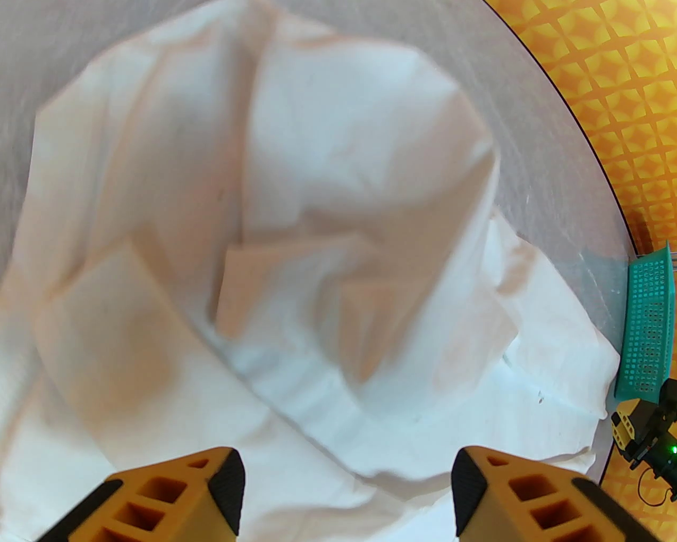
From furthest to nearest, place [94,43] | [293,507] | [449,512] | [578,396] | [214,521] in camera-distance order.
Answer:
[578,396]
[449,512]
[293,507]
[94,43]
[214,521]

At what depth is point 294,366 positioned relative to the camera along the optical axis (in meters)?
0.161

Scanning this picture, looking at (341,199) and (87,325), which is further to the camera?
(341,199)

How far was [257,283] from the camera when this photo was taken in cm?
15.4

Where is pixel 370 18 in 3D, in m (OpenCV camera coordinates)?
(0.022, -0.178, 0.200)

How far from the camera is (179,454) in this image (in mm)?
129

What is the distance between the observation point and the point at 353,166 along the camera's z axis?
18.1 centimetres

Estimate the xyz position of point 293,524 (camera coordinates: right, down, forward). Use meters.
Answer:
(-0.024, 0.136, 0.153)

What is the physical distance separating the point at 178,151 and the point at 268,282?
7.2 centimetres

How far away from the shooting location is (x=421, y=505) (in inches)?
7.87

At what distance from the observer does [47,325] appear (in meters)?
0.103

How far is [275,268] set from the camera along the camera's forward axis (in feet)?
0.522

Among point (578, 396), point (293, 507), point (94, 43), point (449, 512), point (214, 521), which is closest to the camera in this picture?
point (214, 521)

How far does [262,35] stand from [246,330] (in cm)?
15.5

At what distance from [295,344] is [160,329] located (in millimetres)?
62

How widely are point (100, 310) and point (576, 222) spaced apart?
0.456 meters

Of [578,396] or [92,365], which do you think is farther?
[578,396]

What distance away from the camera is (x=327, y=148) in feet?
0.572

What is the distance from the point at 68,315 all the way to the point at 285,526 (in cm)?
14.9

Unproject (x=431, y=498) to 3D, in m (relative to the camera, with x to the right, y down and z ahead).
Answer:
(0.066, 0.159, 0.205)

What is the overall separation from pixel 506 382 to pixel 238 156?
24.9 cm

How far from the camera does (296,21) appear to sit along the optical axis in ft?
0.557
